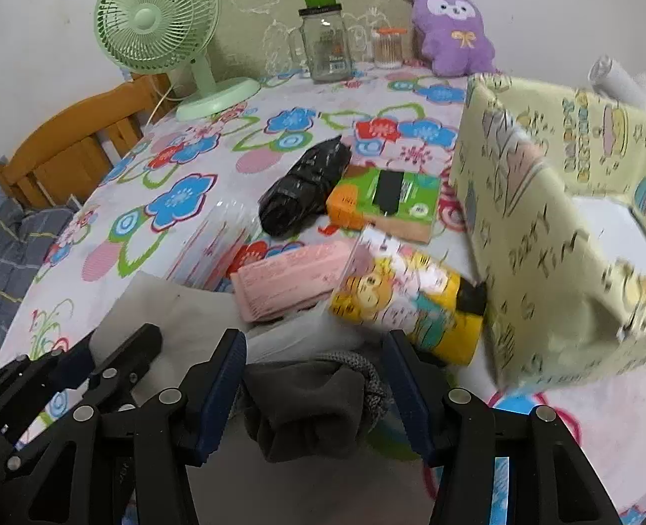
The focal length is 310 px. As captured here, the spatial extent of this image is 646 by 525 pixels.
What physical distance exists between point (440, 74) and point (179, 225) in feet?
1.51

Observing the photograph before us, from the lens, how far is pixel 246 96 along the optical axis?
480mm

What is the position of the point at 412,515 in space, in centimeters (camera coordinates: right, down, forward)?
(4.1, 11.2, 9.8)

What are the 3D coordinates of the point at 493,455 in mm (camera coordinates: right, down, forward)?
(39, 44, 52)

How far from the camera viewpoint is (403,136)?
29.5 cm

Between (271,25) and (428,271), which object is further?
(271,25)

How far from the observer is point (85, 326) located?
0.659 feet

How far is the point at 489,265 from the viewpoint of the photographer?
14.1cm

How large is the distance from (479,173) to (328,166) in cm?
12.0

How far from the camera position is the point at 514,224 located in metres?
0.11

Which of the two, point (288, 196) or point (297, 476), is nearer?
point (297, 476)

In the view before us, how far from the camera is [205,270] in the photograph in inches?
7.83

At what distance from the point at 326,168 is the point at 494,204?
0.14m

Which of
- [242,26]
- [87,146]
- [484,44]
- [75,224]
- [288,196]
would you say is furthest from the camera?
[87,146]

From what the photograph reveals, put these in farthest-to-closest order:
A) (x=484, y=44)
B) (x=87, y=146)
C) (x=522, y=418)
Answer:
(x=87, y=146), (x=484, y=44), (x=522, y=418)

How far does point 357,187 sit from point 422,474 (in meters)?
0.18

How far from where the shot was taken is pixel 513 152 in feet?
0.33

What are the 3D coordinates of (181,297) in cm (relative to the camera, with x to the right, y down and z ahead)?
(-8.3, 2.1, 16.7)

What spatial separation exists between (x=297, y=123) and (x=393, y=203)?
9.03 inches

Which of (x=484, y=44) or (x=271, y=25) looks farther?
(x=271, y=25)

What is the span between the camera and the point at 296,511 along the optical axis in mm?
108

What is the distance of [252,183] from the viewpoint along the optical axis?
28.0 centimetres

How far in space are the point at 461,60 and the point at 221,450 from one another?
57.8cm
